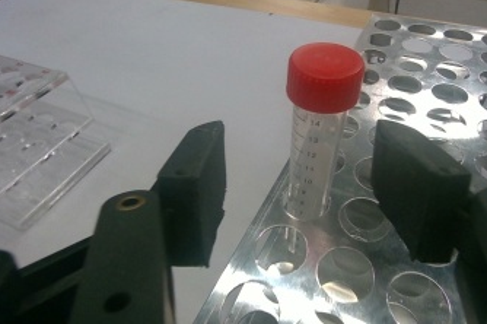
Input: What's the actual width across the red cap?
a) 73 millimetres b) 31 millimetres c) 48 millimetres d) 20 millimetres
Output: d) 20 millimetres
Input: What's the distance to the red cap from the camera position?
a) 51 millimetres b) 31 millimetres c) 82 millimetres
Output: c) 82 millimetres
